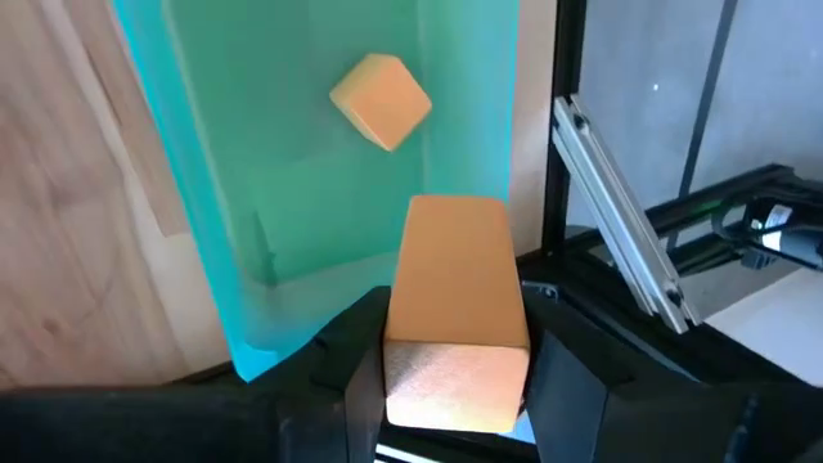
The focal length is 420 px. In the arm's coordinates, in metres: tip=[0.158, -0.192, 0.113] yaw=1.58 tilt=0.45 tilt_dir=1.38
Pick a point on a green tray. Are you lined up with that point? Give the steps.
Green tray: pixel (296, 153)
Going straight down, the gripper lands at: (327, 176)
Gap right in the picture ~ -0.014 m
Gap up in the picture ~ 0.013 m
Picture right, in the arm's axes = (cos(yaw), sin(yaw)) = (cos(1.58), sin(1.58)) = (-0.009, 1.000)
Picture up, in the arm's axes = (-sin(yaw), cos(yaw)) = (-1.000, -0.009)
Move = gap right * picture right + gap up * picture up = -0.014 * (-0.009, 1.000) + 0.013 * (-1.000, -0.009) = (-0.013, -0.014) m
Goal = tip + move = (0.158, -0.192) + (-0.013, -0.014) = (0.145, -0.206) m
Distance to move = sqrt((-0.013)**2 + (-0.014)**2) = 0.019 m
Lined up (within 0.02 m)? 0.019 < 0.02, so yes
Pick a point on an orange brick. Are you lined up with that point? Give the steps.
Orange brick: pixel (453, 278)
Going straight down, the gripper lands at: (327, 176)
Gap right in the picture ~ -0.005 m, after correcting for the viewing angle (in raw pixels, the point is right of the landing spot)
Gap up in the picture ~ 0.014 m, after correcting for the viewing angle (in raw pixels, the point is below the landing spot)
Picture right, in the arm's axes = (cos(yaw), sin(yaw)) = (cos(1.58), sin(1.58)) = (-0.009, 1.000)
Picture up, in the arm's axes = (-sin(yaw), cos(yaw)) = (-1.000, -0.009)
Move = gap right * picture right + gap up * picture up = -0.005 * (-0.009, 1.000) + 0.014 * (-1.000, -0.009) = (-0.014, -0.005) m
Goal = tip + move = (0.158, -0.192) + (-0.014, -0.005) = (0.144, -0.197) m
Distance to move = sqrt((-0.014)**2 + (-0.005)**2) = 0.015 m
Lined up (within 0.02 m)? 0.015 < 0.02, so yes
